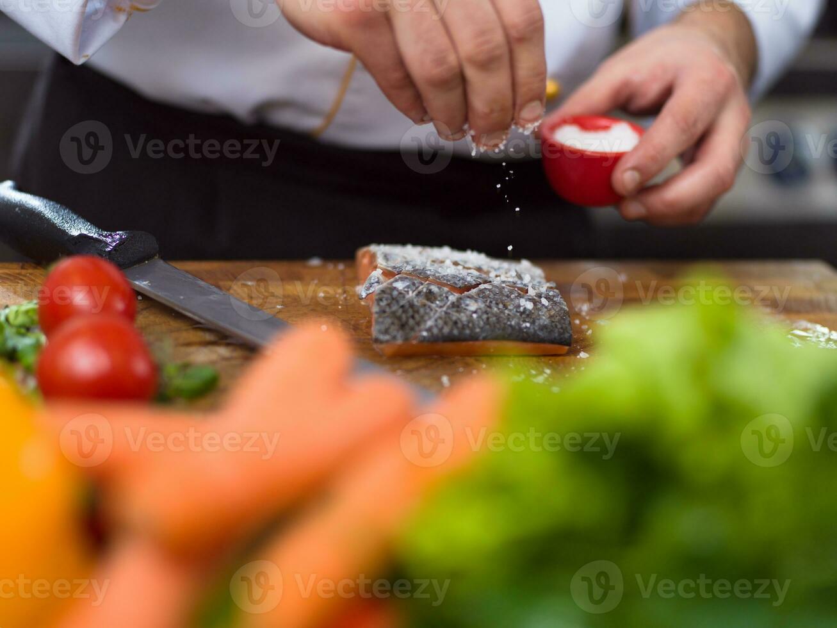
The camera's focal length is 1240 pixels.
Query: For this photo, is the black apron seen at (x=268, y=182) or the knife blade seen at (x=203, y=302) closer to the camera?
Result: the knife blade
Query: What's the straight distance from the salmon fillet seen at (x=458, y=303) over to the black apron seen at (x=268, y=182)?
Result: 8.4 inches
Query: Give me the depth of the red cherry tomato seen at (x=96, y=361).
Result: 18.9 inches
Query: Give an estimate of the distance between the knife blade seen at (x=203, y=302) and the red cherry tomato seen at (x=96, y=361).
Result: 5.3 inches
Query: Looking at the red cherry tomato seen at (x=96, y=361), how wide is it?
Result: 1.8 inches
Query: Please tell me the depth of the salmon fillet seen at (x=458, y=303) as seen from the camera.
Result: 24.4 inches
